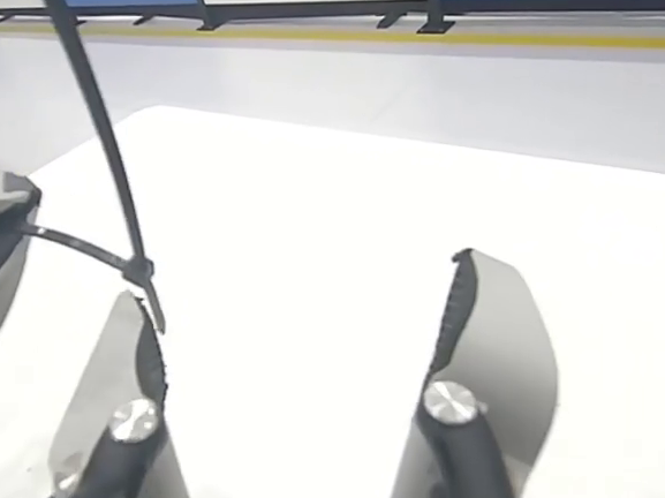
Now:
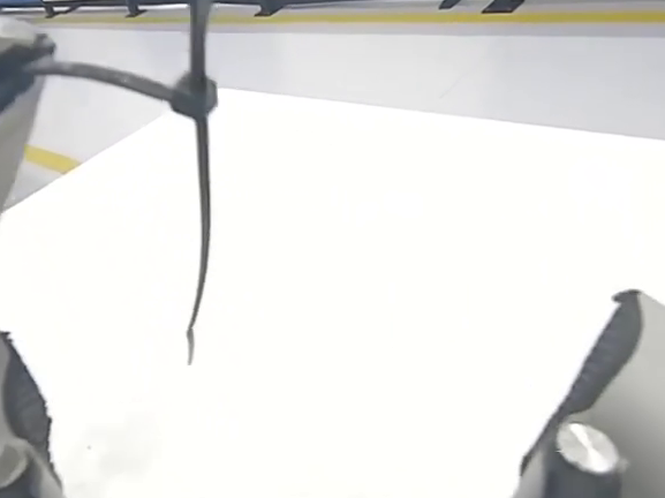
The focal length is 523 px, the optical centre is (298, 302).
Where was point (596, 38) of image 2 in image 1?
[519, 60]
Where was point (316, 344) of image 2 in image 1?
[255, 356]
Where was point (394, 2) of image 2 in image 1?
[333, 21]
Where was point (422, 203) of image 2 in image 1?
[354, 220]
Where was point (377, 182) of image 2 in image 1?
[312, 200]
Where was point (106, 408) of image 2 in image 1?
[49, 427]
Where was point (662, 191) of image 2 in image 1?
[564, 209]
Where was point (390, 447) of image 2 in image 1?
[325, 451]
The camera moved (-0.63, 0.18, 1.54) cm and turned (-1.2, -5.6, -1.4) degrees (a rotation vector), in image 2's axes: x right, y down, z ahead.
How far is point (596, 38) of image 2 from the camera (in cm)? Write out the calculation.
Same point in image 1: (519, 60)
Lens distortion: small
Corrected for the turn = (519, 60) rotated by (1.2, 5.6, 1.4) degrees = (591, 41)
Disparity in x = 591 − 596 = -5 px, too small to triangulate
Depth ≈ 169.1 cm
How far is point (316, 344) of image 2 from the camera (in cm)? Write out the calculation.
Same point in image 1: (255, 356)
Lens distortion: small
Corrected for the turn = (255, 356) rotated by (1.2, 5.6, 1.4) degrees = (305, 344)
Disparity in x = 305 − 316 = -11 px
Pixels from centre = 305 − 298 = 7 px
Depth = (focal length × move right − pixels from centre × move ahead) / disparity = (523 × (-0.63) − 7 × 1.54) / (-11) = (-329.49 − 10.78) / (-11) = -340.27 / (-11) = 30.9 cm
